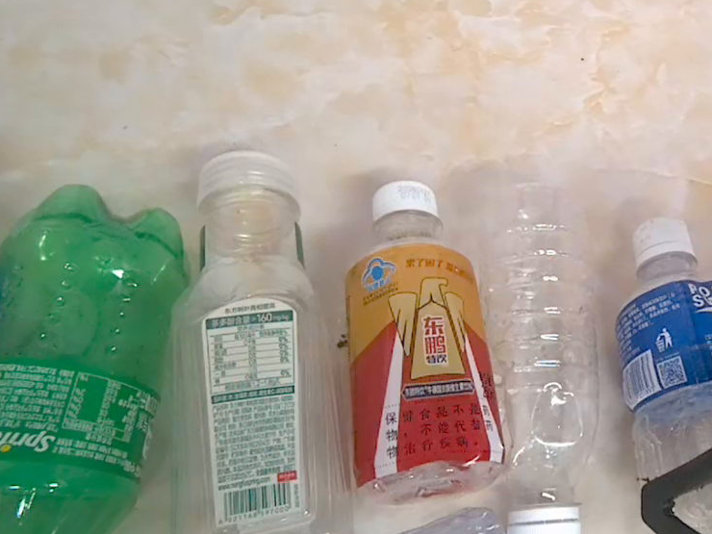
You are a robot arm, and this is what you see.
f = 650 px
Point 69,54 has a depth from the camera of 39.7 centimetres.
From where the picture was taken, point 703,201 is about 36.7 centimetres away.
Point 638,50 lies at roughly 42.1 centimetres from the camera.
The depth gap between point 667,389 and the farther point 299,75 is 14.0 centimetres.
